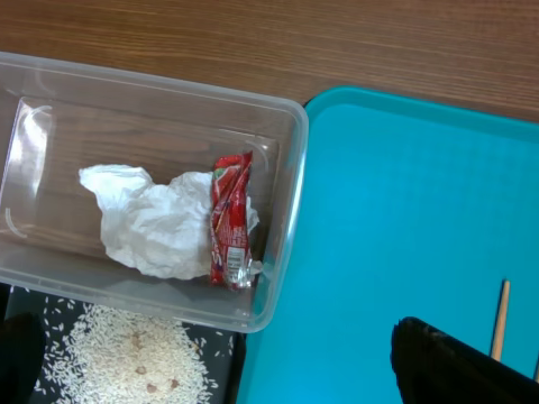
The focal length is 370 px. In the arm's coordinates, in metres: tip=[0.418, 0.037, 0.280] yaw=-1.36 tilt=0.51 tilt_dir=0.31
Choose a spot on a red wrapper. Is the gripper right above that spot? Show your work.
Red wrapper: pixel (233, 275)
Where the gripper would land: (232, 250)
Gap right in the picture ≈ 0.000 m
Gap up in the picture ≈ -0.023 m
Picture right, in the arm's axes = (cos(yaw), sin(yaw)) = (cos(-1.36), sin(-1.36)) = (0.209, -0.978)
Picture up, in the arm's axes = (-sin(yaw), cos(yaw)) = (0.978, 0.209)
Move = gap right * picture right + gap up * picture up = 0.000 * (0.209, -0.978) + (-0.023) * (0.978, 0.209) = (-0.022, -0.005) m
Target = tip + move = (0.418, 0.037) + (-0.022, -0.005) = (0.396, 0.032) m
Distance to move = sqrt((-0.022)^2 + (-0.005)^2) = 0.023 m
Lined up (within 0.02 m)? 0.023 >= 0.02, so no
